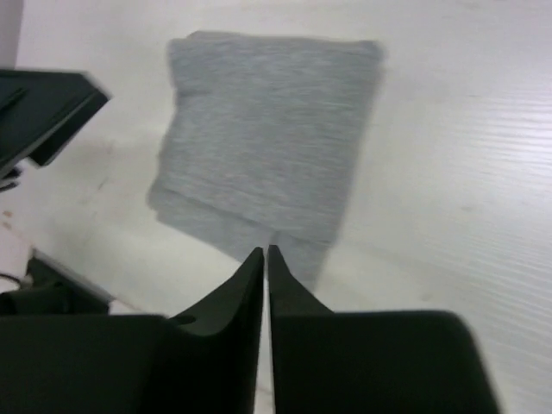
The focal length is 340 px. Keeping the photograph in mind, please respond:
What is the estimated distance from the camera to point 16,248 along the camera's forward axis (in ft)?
1.648

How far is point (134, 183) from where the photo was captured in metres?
0.367

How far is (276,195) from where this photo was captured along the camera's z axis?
274 millimetres

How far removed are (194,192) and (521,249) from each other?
0.255m

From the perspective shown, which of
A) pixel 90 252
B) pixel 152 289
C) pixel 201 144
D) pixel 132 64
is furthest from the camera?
pixel 90 252

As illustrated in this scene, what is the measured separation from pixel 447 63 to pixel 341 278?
158mm

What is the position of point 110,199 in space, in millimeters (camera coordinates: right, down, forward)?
(-192, -12, 388)

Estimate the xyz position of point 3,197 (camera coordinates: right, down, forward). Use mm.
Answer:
(-439, -21, 535)

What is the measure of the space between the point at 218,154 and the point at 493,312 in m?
0.231

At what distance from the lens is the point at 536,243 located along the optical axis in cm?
18.7

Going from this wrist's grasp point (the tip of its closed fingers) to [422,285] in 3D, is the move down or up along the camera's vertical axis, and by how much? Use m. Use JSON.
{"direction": "down", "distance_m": 0.029}

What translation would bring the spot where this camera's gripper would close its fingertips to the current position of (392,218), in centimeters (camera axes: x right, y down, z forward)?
(8.2, -1.4, 7.8)

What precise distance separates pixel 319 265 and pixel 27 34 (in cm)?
57.4

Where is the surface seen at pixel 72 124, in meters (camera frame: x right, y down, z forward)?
(-0.154, -0.064, 0.252)

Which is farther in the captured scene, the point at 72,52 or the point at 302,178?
the point at 72,52

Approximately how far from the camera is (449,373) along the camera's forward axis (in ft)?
0.098

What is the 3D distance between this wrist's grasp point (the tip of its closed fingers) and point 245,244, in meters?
0.141

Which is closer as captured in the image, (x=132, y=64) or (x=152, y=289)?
(x=152, y=289)

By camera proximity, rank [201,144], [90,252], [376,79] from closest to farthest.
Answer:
[376,79] < [201,144] < [90,252]

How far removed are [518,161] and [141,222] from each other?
331mm

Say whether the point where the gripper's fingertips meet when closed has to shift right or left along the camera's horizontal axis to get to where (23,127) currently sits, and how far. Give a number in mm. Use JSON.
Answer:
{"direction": "left", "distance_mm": 141}

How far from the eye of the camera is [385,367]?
30 millimetres

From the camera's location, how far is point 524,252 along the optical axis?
0.189 metres

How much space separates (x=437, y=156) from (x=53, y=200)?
0.470m

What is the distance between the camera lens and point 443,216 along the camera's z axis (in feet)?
0.693

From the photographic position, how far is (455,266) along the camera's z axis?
207 mm
